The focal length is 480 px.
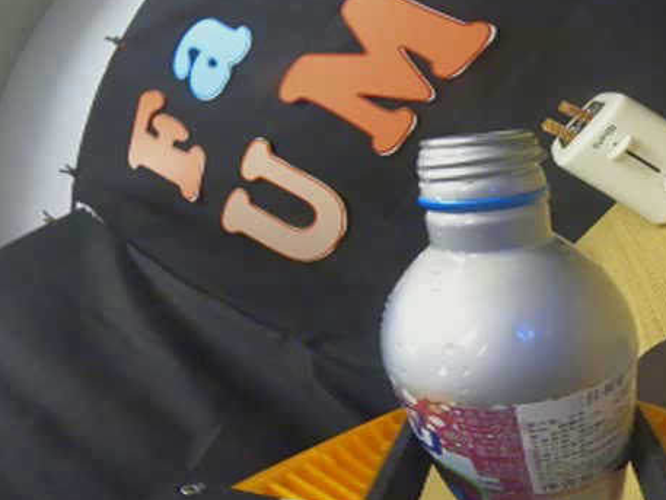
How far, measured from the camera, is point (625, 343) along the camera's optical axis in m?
0.089

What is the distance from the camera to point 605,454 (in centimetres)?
9.5

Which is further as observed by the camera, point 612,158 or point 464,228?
point 612,158

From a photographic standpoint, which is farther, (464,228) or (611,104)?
(611,104)

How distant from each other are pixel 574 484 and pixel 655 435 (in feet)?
0.085

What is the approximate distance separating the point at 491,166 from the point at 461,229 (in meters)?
0.016

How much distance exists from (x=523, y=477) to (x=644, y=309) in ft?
1.249

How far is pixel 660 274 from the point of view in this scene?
1.268 ft

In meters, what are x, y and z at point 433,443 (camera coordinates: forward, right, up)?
(0.109, 0.022, -0.055)

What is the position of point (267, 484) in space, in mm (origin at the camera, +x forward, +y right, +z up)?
(100, -20, -61)

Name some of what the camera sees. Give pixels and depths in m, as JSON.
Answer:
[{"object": "silver bottle", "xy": [512, 343], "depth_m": 0.087}]

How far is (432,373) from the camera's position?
0.315 feet

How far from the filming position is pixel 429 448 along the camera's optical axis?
0.113m

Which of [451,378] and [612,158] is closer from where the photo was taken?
[451,378]

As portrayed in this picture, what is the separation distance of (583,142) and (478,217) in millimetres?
412

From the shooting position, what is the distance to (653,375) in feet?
0.992

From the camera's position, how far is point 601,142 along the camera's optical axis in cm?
40.5

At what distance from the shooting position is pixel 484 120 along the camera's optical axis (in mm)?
744
